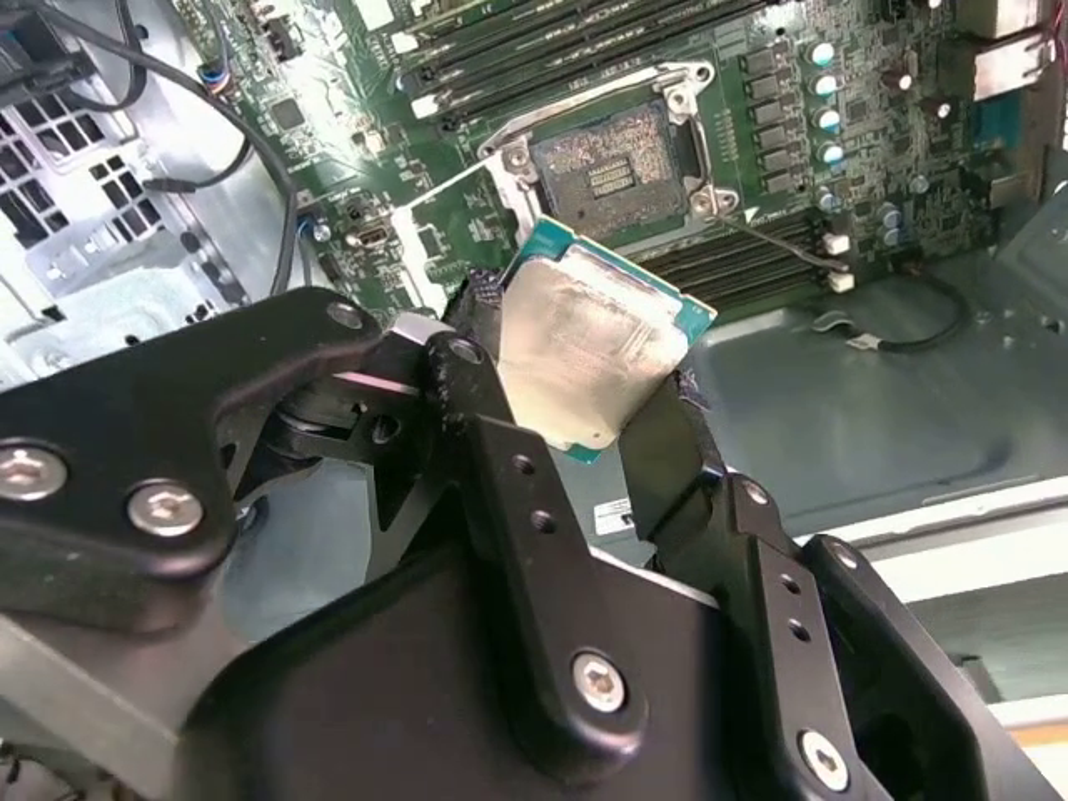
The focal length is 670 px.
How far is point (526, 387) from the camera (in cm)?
15.2
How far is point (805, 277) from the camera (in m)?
0.316
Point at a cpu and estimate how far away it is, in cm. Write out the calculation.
Pixel: (594, 351)
Opposite edges: (501, 300), (652, 388)
Apparent span = √((652 - 501)² + (388 - 300)²) = 175 px
True span ≈ 4.0 cm
Depth = focal length × true span / apparent span = 670 × 4.0 / 175 = 15.3 cm
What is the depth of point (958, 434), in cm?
23.6
